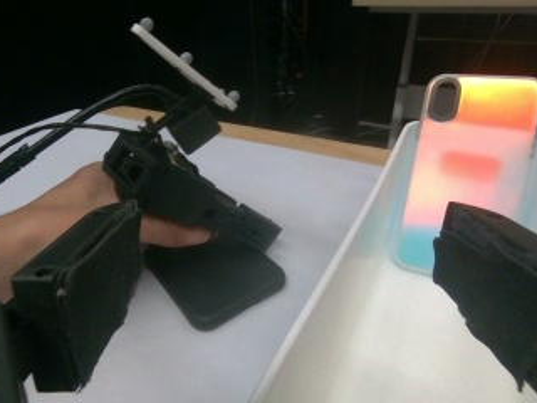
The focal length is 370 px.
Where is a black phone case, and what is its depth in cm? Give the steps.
Location: (215, 276)
Endpoints: (172, 299), (244, 246)
Size in pixels = √((244 − 172)² + (299 − 246)²) = 89 px
Real size ≈ 6.9 cm
Distance from the camera = focal length × real size ÷ size in pixels = 370 × 6.9 ÷ 89 = 28.7 cm
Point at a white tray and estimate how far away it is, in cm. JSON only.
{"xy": [381, 346], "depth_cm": 21.9}
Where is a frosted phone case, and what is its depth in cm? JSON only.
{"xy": [482, 109], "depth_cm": 25.4}
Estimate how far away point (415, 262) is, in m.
0.270
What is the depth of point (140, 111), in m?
0.690
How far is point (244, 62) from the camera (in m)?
1.502
